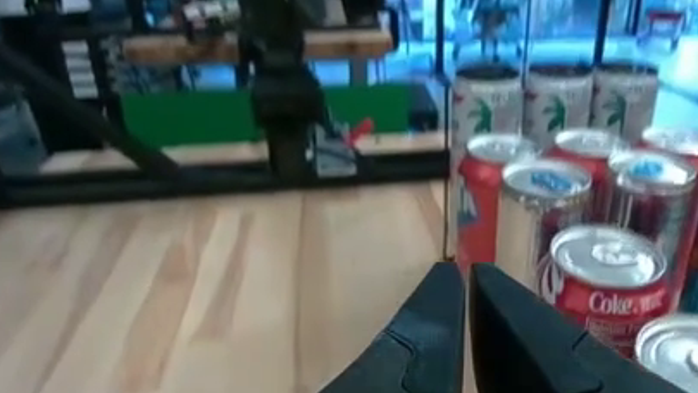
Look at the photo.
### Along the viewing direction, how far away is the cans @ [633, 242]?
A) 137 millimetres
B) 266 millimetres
B)

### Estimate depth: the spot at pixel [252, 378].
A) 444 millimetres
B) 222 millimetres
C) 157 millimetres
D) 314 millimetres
A)

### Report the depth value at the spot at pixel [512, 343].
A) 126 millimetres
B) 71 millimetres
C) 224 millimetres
B)

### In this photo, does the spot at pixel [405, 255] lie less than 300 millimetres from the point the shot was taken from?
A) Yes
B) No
B)

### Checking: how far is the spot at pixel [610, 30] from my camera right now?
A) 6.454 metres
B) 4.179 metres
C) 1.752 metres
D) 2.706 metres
B)

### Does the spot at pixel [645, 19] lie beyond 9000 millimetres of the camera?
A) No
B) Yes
A)

